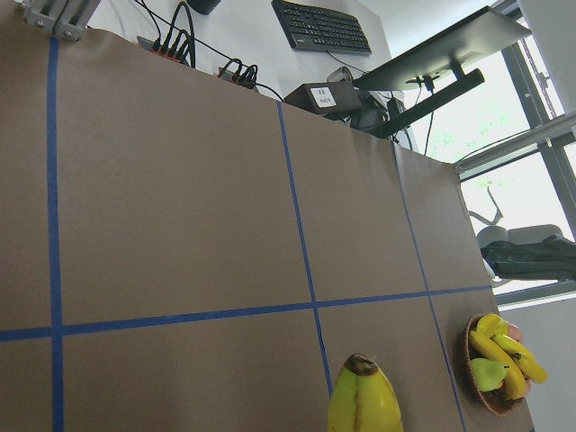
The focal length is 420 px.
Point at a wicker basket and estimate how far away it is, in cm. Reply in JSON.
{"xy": [492, 400], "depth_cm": 97.4}
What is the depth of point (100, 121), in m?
0.528
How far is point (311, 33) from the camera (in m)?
1.171
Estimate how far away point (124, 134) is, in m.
0.546
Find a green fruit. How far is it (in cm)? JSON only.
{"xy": [489, 373], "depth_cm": 92.2}
